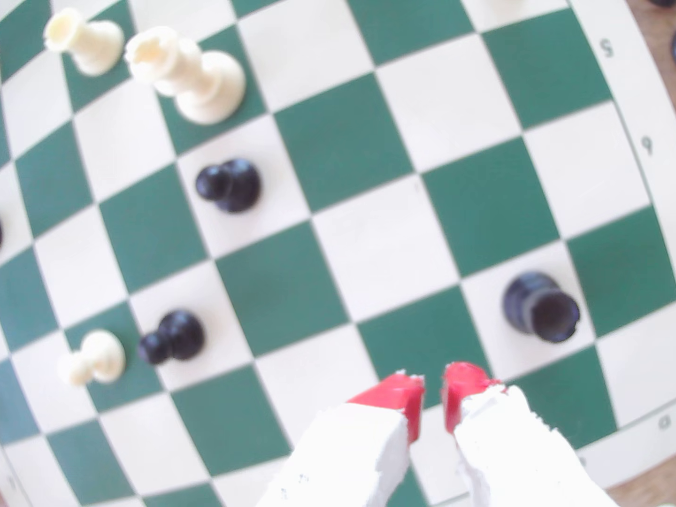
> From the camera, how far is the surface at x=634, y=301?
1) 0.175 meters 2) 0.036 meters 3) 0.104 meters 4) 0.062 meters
1)
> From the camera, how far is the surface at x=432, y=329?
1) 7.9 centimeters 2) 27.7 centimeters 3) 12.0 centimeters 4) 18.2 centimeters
4)
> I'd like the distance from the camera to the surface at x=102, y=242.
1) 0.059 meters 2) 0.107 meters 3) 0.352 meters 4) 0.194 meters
4)
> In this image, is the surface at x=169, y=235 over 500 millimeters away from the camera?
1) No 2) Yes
1)
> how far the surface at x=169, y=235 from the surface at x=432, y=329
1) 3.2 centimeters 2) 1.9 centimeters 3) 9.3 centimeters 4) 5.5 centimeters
3)
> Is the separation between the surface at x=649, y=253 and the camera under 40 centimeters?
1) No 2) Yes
2)
